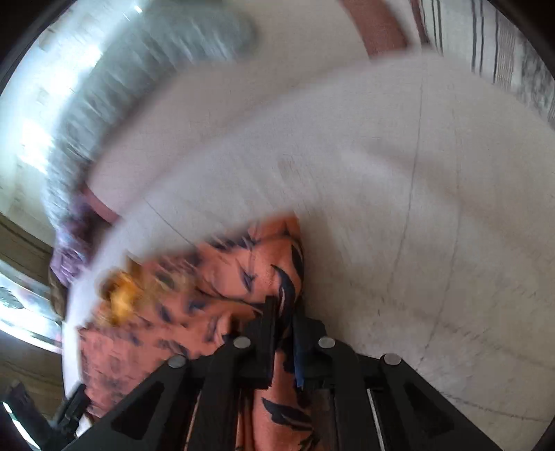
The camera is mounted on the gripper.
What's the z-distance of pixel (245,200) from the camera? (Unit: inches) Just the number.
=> 8.7
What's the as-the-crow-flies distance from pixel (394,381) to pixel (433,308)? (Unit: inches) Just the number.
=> 2.9
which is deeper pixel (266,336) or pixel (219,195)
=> pixel (219,195)
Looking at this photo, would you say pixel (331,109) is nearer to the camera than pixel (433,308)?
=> no
